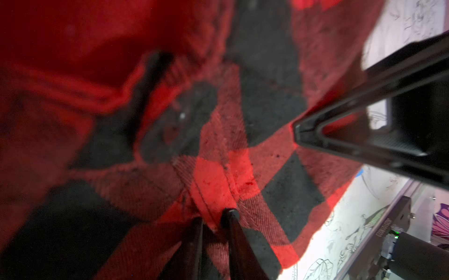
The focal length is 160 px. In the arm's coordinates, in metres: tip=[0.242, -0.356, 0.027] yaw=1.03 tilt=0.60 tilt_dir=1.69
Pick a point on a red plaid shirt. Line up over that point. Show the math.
Red plaid shirt: at (218, 174)
Going straight down, the gripper lands at: (214, 220)
Error right in the image ≈ 0.003 m
Error up in the image ≈ 0.028 m
Image right, in the arm's axes = (cos(yaw), sin(yaw)) = (cos(1.03), sin(1.03)) = (0.515, 0.857)
Image up, in the arm's axes = (-sin(yaw), cos(yaw)) = (-0.857, 0.515)
Move = error right × image right + error up × image up = 0.003 × (0.515, 0.857) + 0.028 × (-0.857, 0.515) = (-0.022, 0.017) m
New position = tip + move = (0.242, -0.356) + (-0.022, 0.017) = (0.220, -0.339) m
Length of the move = √((-0.022)² + 0.017²) = 0.028 m
Lined up before the move (within 0.02 m)? 0.028 ≥ 0.02, so no
